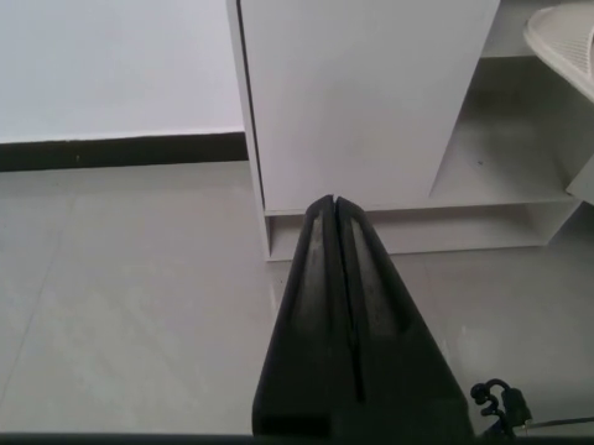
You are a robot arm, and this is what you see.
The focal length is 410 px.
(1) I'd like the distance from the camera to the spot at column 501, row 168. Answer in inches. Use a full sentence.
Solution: The depth of the spot at column 501, row 168 is 22.5 in.
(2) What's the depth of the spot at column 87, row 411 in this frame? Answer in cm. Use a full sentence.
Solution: Looking through the camera, the spot at column 87, row 411 is about 51.0 cm away.
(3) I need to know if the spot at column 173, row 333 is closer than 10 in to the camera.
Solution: nope
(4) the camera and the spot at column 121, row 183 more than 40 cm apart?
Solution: yep
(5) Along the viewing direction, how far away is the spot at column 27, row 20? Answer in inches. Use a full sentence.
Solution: The depth of the spot at column 27, row 20 is 21.6 in.
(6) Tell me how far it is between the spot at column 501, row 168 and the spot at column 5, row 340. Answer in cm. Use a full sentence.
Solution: The Euclidean distance from the spot at column 501, row 168 to the spot at column 5, row 340 measures 74.4 cm.
